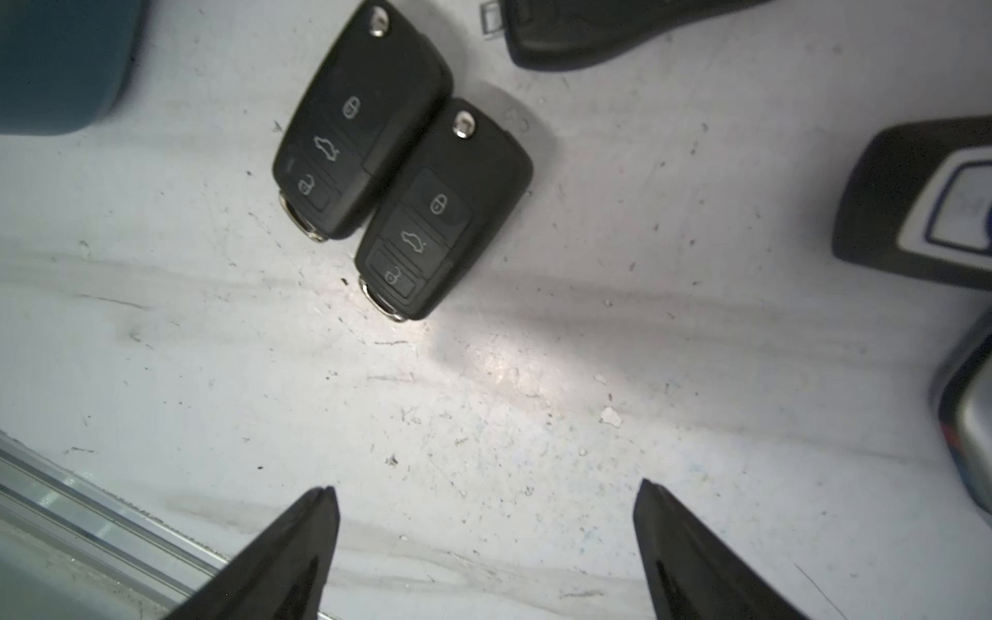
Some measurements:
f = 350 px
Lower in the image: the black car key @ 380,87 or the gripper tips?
The gripper tips
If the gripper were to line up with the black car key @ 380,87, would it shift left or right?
Left
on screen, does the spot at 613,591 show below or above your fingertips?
Below
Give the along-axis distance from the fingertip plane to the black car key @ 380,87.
Approx. 5.1 cm
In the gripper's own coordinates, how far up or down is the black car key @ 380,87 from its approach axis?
Up by 9.7 cm
